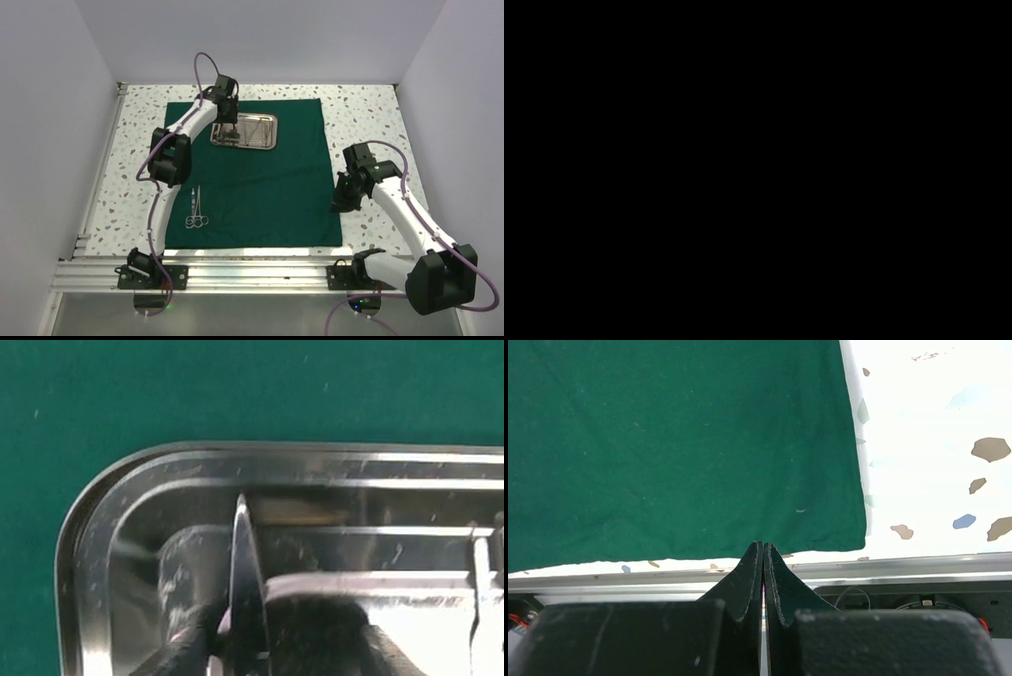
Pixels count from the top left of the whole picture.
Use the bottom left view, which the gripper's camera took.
how far forward must the claw go to be level with the tray near x=85, y=566
I need it in centimeters. -> I'd say 1.0 cm.
How far do the fingertips need to slide left or right to match up with the tray near x=85, y=566? I need it in centimeters. -> 5.1 cm to the left, roughly.
What's the horizontal offset of the slim silver scissor-like instrument near x=244, y=610 from the tool tip in this view? I need it in centimeters. -> About 1.0 cm to the left.
